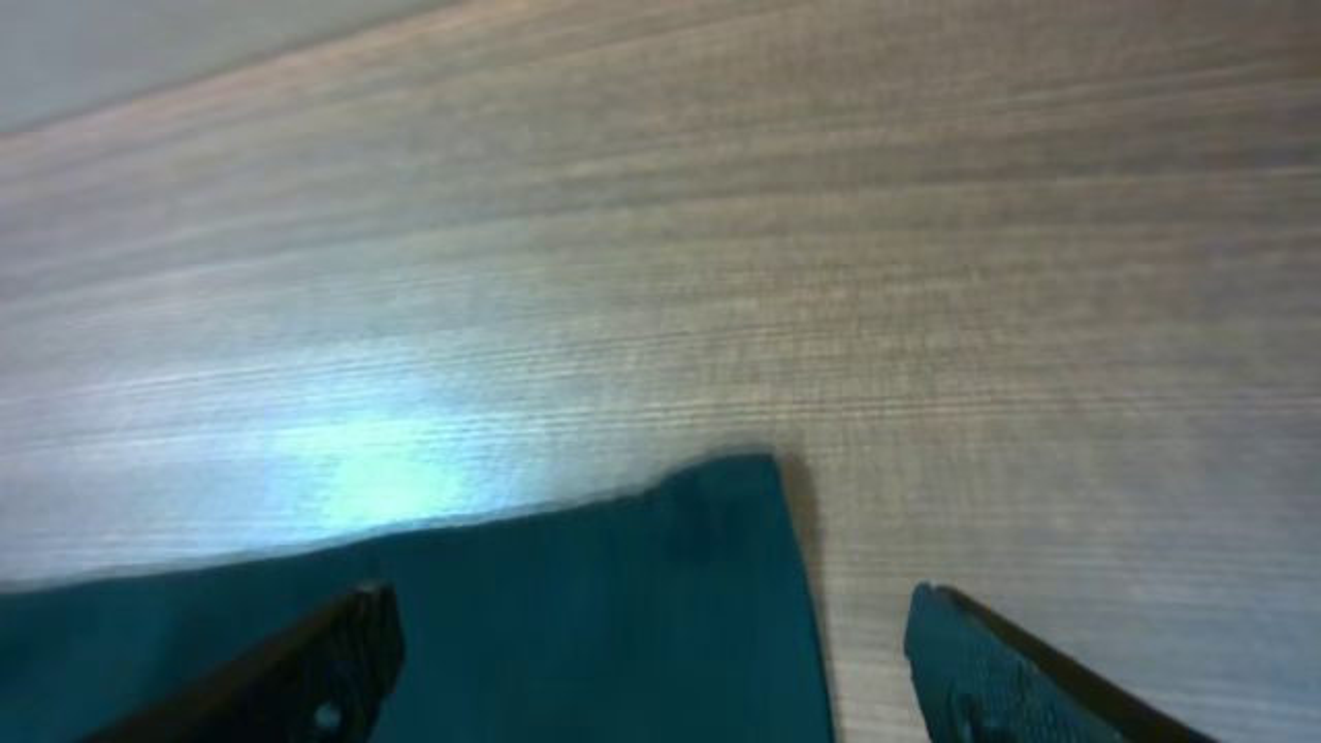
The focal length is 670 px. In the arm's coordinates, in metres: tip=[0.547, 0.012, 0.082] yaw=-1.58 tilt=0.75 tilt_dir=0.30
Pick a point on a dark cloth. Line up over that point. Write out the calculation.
Dark cloth: pixel (611, 626)
Spot straight below the gripper: (748, 589)
Gap right in the picture ≈ -0.039 m
Gap up in the picture ≈ -0.010 m
Picture right, in the arm's axes = (cos(yaw), sin(yaw)) = (cos(-1.58), sin(-1.58)) = (-0.009, -1.000)
Picture up, in the arm's axes = (-sin(yaw), cos(yaw)) = (1.000, -0.009)
Move = gap right * picture right + gap up * picture up = -0.039 * (-0.009, -1.000) + (-0.010) * (1.000, -0.009) = (-0.010, 0.039) m
New position = tip + move = (0.547, 0.012) + (-0.010, 0.039) = (0.537, 0.051) m
Length of the move = sqrt((-0.010)^2 + 0.039^2) = 0.040 m
Lined up to begin with (within 0.02 m)? 0.040 >= 0.02, so no
